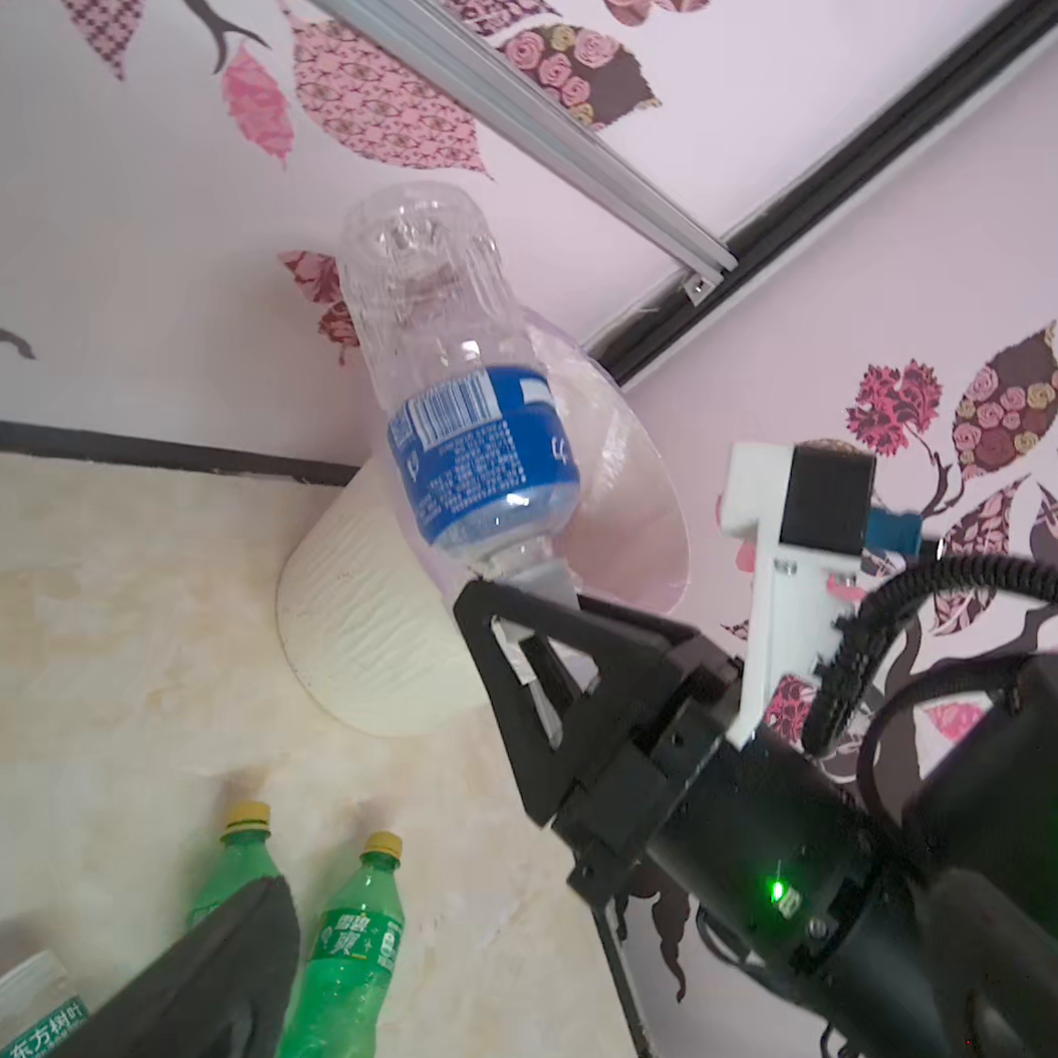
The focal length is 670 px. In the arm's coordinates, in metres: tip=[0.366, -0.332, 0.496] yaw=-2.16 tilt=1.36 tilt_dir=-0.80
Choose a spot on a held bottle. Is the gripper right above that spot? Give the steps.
Held bottle: pixel (481, 460)
Where the gripper would land: below the picture
Gap right in the picture ≈ -0.001 m
Gap up in the picture ≈ 0.149 m
Picture right, in the arm's axes = (cos(yaw), sin(yaw)) = (cos(-2.16), sin(-2.16)) = (-0.556, -0.831)
Picture up, in the arm's axes = (-sin(yaw), cos(yaw)) = (0.831, -0.556)
Move = gap right * picture right + gap up * picture up = -0.001 * (-0.556, -0.831) + 0.149 * (0.831, -0.556) = (0.124, -0.082) m
New position = tip + move = (0.366, -0.332) + (0.124, -0.082) = (0.490, -0.414) m
Distance to move = sqrt(0.124^2 + (-0.082)^2) = 0.149 m
Lined up (within 0.02 m)? 0.149 >= 0.02, so no
